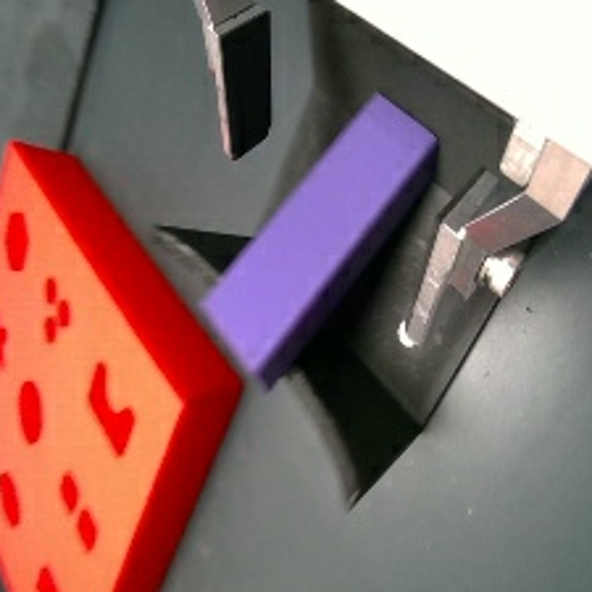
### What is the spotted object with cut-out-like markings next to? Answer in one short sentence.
It is next to the rectangular block.

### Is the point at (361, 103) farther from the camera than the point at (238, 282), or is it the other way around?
point at (361, 103)

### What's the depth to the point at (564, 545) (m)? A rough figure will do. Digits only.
0.16

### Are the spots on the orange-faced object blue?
No, they are red.

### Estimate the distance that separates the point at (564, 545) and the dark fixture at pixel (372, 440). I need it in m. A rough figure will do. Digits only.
0.09

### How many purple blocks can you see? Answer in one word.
One

